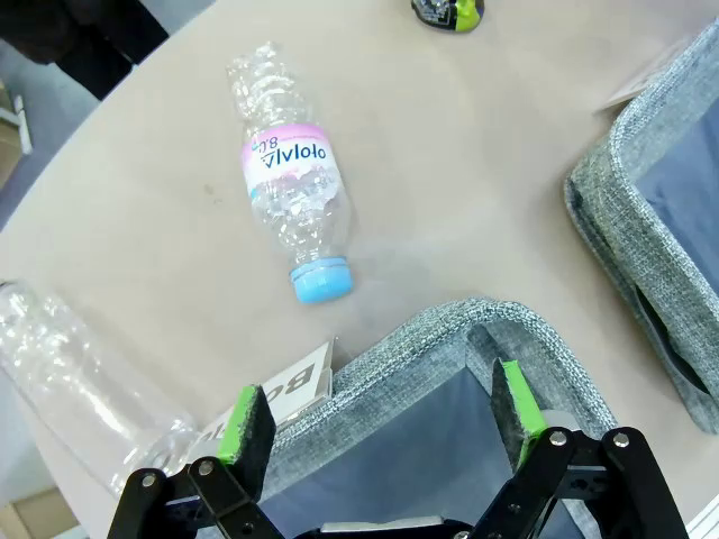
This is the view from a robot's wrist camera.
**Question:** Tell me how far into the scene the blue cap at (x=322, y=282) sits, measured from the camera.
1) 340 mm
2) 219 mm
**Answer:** 2

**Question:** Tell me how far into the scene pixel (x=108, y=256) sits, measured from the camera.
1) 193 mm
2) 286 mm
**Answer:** 2

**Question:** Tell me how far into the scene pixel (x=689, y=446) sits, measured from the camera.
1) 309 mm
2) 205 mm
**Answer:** 2

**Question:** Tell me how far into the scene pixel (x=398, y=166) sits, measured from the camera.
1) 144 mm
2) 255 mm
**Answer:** 2

